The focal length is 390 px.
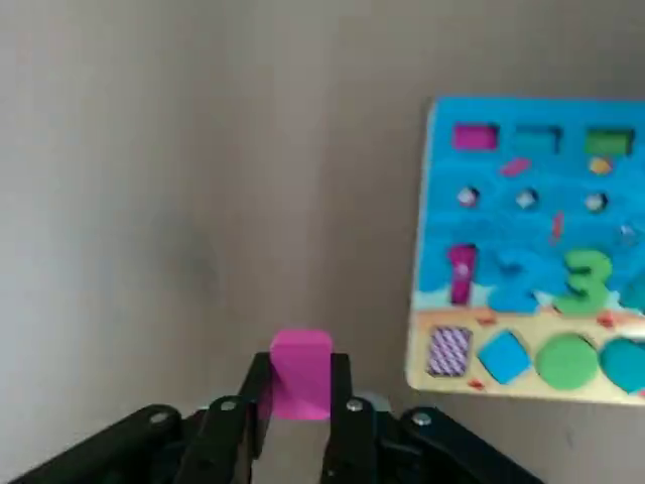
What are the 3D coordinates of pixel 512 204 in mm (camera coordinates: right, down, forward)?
(103, -24, 212)

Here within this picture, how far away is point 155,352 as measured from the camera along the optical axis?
0.259 m

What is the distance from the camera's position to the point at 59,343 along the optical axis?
0.859 feet

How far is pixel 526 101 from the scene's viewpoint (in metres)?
0.200

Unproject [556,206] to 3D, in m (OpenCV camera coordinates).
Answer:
(0.126, -0.023, 0.211)

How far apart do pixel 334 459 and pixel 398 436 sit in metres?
0.030

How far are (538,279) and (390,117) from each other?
12.4cm

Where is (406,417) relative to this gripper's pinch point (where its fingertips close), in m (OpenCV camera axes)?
(0.030, -0.005, -0.052)

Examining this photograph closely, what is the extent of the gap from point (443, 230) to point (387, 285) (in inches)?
1.86

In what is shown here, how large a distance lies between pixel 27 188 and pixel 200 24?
145 millimetres

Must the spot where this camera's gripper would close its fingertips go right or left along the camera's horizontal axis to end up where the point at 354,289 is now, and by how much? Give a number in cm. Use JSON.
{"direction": "right", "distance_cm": 2.7}

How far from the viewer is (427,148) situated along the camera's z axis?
21.1 centimetres

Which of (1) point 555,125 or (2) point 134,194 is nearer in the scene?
(1) point 555,125

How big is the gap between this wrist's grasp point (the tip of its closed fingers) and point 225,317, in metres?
0.108

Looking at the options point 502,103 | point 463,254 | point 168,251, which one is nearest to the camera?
point 502,103

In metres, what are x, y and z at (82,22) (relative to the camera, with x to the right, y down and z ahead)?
(-0.133, -0.123, 0.212)

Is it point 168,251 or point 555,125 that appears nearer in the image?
point 555,125

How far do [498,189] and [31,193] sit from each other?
10.84 inches

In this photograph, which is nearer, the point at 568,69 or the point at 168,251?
the point at 568,69

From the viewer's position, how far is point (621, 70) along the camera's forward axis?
0.199 metres

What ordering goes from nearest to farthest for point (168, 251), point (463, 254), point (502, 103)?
point (502, 103)
point (463, 254)
point (168, 251)

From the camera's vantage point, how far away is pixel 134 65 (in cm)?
21.6

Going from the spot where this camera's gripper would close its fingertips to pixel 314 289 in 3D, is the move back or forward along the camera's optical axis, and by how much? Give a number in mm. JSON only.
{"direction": "forward", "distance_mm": 85}

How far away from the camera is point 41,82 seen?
22.2 centimetres

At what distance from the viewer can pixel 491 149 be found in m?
0.208

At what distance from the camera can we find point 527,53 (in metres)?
0.201

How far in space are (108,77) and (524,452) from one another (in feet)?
1.138
